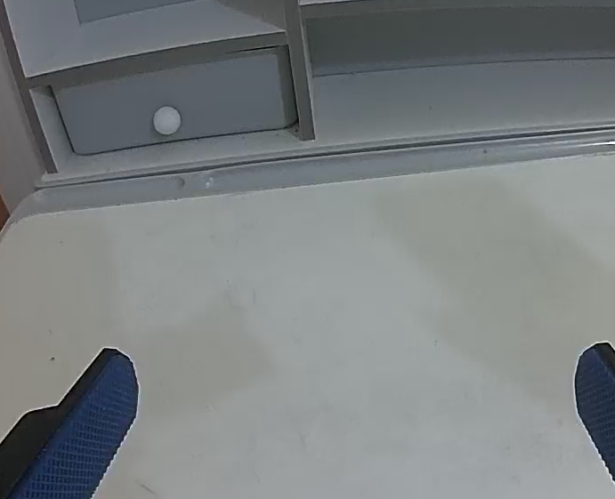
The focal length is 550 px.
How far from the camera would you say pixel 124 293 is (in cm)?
35.5

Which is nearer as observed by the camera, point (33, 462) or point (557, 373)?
point (33, 462)

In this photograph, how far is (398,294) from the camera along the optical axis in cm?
32.6

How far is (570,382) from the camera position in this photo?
10.22 inches

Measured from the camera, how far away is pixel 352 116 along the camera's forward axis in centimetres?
50.4

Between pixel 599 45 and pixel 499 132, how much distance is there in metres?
0.247

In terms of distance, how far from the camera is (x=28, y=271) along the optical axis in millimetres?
384

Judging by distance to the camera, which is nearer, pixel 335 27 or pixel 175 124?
pixel 175 124

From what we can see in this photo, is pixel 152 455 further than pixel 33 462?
Yes

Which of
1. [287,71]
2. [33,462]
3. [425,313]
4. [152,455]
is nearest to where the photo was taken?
[33,462]

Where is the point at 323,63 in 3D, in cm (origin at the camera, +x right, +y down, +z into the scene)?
(1.6, -20.2, 57.5)

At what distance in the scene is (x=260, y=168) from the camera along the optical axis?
45.4 cm

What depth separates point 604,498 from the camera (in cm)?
20.7

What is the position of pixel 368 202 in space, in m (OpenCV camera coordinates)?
(0.045, -0.034, 0.399)

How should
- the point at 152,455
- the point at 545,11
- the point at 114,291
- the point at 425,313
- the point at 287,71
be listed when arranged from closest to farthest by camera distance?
the point at 152,455 < the point at 425,313 < the point at 114,291 < the point at 287,71 < the point at 545,11

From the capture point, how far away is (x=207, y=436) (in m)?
0.267

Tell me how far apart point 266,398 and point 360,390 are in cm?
4.9

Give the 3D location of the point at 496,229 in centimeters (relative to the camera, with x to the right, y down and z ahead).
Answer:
(12.9, -1.3, 36.0)

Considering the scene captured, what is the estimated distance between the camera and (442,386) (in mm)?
272

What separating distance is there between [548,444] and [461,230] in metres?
0.167

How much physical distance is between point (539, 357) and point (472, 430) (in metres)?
0.060

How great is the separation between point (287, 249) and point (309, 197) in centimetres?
6.1

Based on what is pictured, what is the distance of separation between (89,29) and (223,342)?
38.7 centimetres
